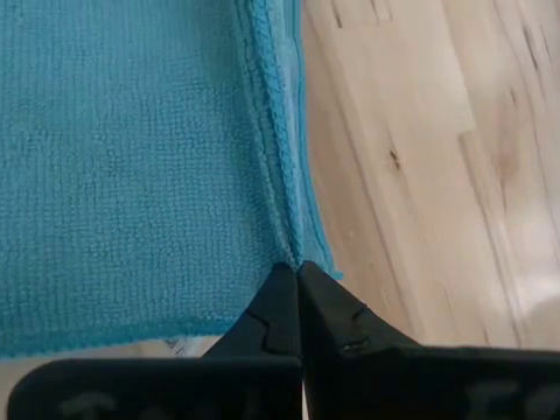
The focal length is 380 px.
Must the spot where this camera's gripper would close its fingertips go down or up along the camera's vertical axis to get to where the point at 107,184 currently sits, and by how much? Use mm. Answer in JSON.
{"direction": "up", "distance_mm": 27}

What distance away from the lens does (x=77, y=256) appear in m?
0.115

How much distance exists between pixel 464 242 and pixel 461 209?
0.018m

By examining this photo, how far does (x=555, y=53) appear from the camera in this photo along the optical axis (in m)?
0.281

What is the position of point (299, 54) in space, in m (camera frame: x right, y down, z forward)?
(0.008, -0.069, 0.169)

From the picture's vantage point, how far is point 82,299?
11.4cm

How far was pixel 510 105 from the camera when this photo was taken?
0.248 m

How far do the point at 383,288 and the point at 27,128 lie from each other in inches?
6.25

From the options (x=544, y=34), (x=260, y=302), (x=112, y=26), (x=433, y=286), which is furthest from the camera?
(x=544, y=34)

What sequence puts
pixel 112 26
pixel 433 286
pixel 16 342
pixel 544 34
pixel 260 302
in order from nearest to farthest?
pixel 260 302, pixel 16 342, pixel 112 26, pixel 433 286, pixel 544 34

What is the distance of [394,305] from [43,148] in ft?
0.528

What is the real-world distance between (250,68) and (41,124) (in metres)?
0.076

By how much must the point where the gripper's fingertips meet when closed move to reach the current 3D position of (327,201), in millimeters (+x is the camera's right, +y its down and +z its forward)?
(19, -23, 62)

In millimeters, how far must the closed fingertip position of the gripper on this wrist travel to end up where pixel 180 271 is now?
40

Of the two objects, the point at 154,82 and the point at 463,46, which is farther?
the point at 463,46

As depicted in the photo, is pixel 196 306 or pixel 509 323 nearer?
pixel 196 306

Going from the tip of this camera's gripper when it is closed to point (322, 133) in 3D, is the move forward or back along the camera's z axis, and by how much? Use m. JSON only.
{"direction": "forward", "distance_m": 0.065}

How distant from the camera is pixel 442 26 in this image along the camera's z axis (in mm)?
223

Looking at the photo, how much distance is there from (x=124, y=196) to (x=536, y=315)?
9.65 inches

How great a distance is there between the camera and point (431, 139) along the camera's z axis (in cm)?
20.9

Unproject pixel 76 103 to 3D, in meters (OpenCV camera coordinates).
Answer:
(-0.068, -0.036, 0.121)

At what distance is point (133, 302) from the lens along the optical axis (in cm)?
12.0

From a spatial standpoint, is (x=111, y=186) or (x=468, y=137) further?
(x=468, y=137)

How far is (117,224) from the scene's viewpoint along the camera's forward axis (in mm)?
122

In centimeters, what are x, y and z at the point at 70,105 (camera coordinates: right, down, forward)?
(-7.0, -3.5, 12.0)

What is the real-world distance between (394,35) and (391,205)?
91 millimetres

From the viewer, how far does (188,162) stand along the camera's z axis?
0.133 metres
